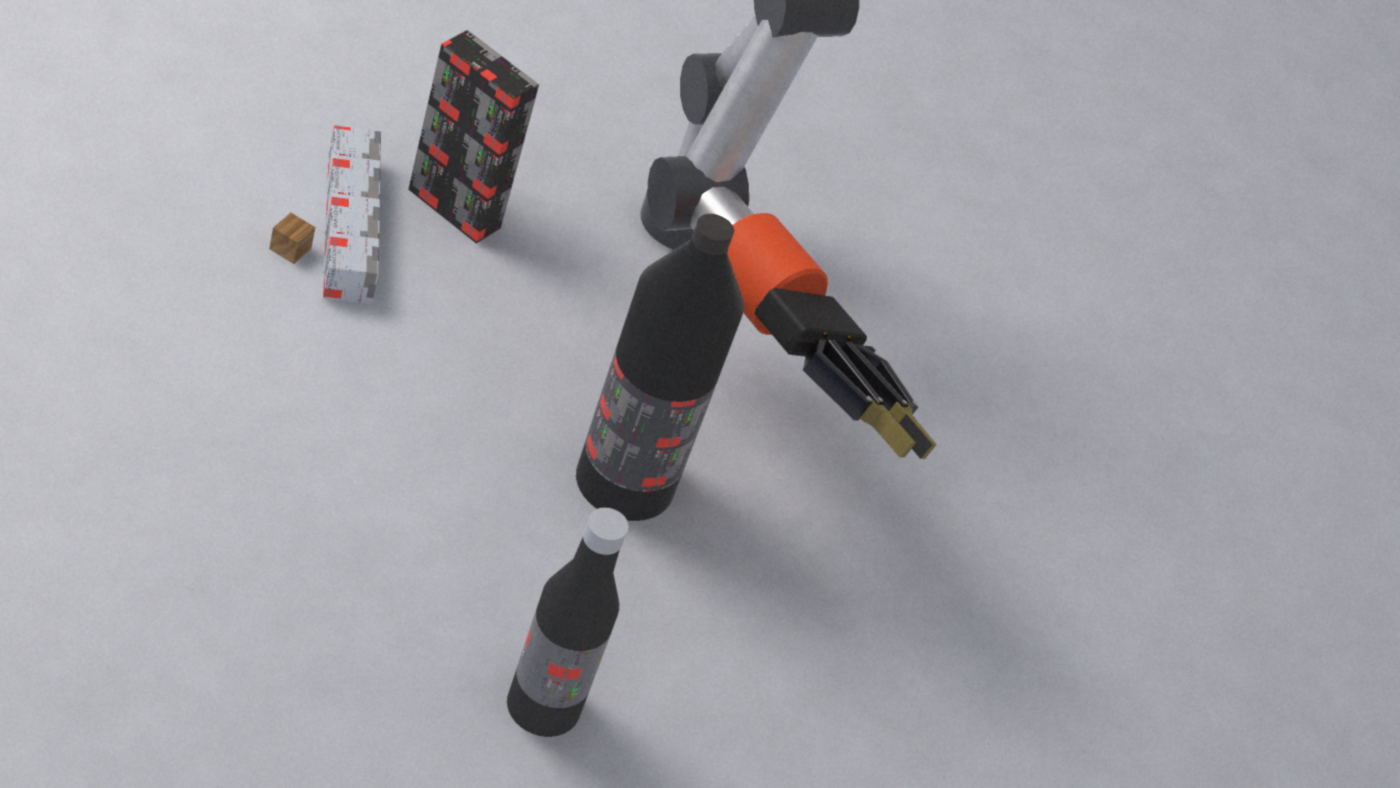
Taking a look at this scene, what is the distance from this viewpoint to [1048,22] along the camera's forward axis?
107.93 inches

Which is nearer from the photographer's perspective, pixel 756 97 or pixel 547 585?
pixel 547 585

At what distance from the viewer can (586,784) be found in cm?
190.5

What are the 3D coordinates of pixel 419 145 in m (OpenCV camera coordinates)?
(-0.258, -0.229, 2.259)

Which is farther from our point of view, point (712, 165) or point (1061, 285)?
point (1061, 285)

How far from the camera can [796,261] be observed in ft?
6.682

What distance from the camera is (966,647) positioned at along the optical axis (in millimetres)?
2096

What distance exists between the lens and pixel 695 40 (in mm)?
2561

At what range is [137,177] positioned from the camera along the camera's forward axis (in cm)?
222.3

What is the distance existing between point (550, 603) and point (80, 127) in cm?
73.7

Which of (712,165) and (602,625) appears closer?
(602,625)

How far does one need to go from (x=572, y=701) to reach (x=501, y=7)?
2.931ft

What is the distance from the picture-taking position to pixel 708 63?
7.238ft

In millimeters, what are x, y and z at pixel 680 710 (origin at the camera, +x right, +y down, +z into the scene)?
(-16, 255, 1976)

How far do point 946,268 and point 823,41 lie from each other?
1.109 feet

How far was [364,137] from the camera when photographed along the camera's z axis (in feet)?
7.464

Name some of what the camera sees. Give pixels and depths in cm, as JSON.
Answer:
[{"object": "bottle", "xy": [569, 632], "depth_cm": 182.8}]

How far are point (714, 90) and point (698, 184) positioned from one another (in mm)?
142
